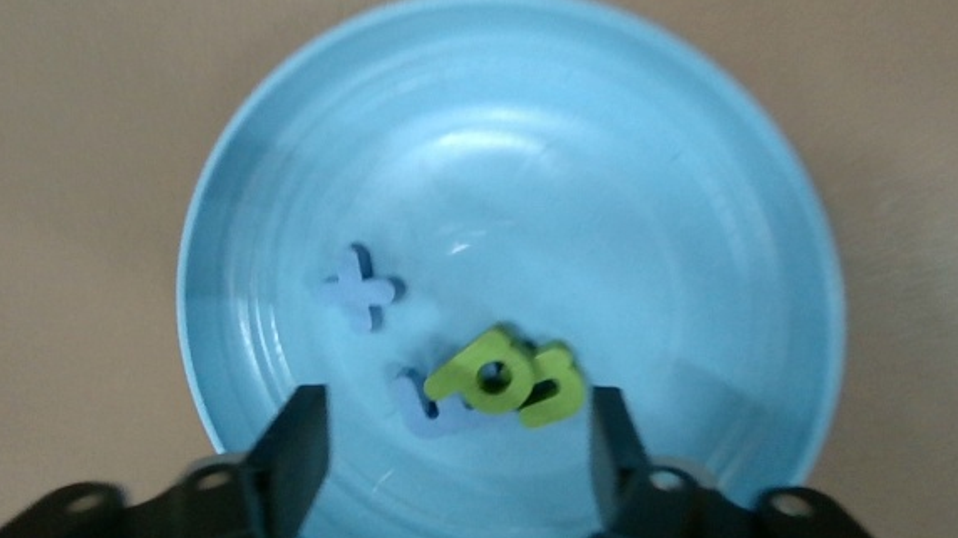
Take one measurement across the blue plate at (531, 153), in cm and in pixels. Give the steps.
Physical size ~ 19.7 cm
Edges: (200, 410), (794, 155)
Size in the image = sqrt((794 - 200)**2 + (410 - 155)**2) = 646 px
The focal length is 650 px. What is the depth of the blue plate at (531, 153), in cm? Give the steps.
Distance = focal length * physical size / size in the image = 650 * 19.7 / 646 = 19.8 cm
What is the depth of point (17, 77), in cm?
23.1
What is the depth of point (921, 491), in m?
0.208
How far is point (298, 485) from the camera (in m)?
0.138
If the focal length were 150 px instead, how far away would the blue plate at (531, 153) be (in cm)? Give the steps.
Distance = focal length * physical size / size in the image = 150 * 19.7 / 646 = 4.6 cm
